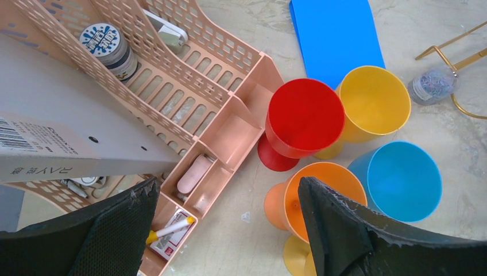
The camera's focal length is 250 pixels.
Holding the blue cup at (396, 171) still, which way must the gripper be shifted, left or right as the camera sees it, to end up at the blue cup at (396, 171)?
Right
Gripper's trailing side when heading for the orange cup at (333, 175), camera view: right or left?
Left
